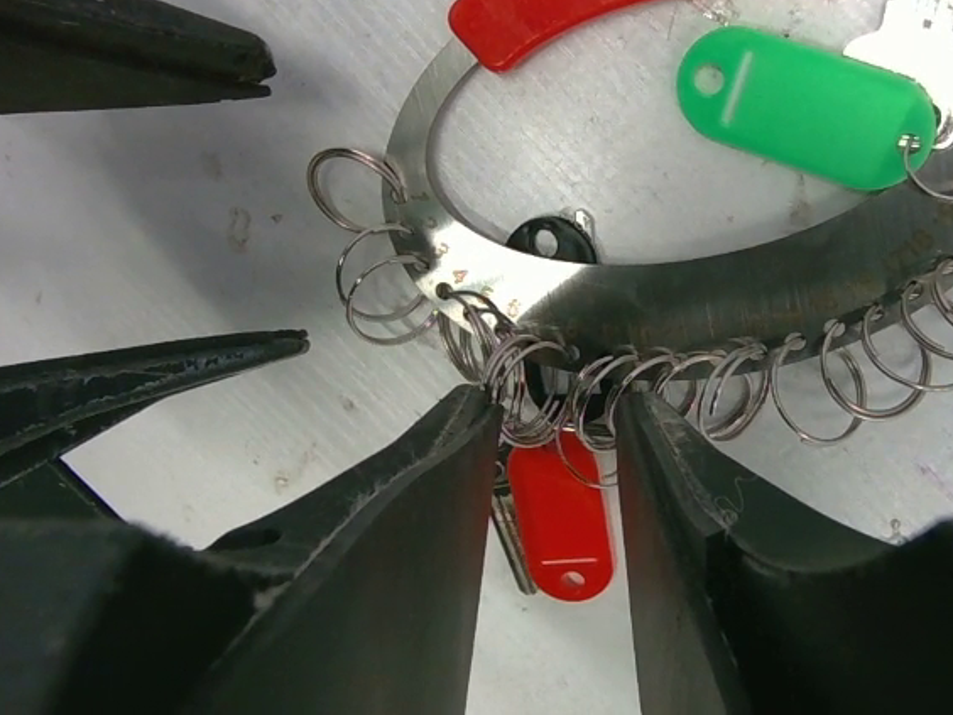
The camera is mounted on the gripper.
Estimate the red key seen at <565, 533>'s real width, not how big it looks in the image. That'd be about 2.2 centimeters.
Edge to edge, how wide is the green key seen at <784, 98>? Just about 2.1 centimeters.
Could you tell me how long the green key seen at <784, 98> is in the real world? About 4.9 centimeters, I think.
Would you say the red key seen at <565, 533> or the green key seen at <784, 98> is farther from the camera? The red key is further.
